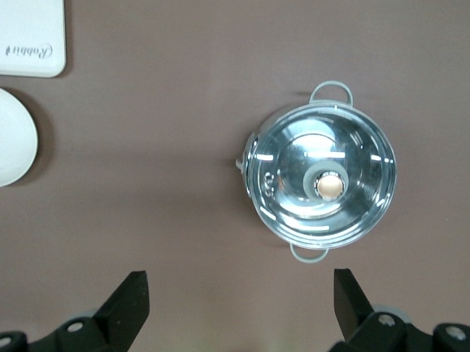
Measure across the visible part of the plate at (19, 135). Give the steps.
Real size ~ 15.3 cm
Edges: (18, 101), (18, 179)
Apparent size = 179 - 101 = 78 px
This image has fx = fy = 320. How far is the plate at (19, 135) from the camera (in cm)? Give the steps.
Depth = focal length * real size / apparent size = 320 * 15.3 / 78 = 62.8 cm
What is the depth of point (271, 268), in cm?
67.3
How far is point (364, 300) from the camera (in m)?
0.12
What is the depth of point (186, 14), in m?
0.59
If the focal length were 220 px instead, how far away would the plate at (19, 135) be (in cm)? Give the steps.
Depth = focal length * real size / apparent size = 220 * 15.3 / 78 = 43.2 cm
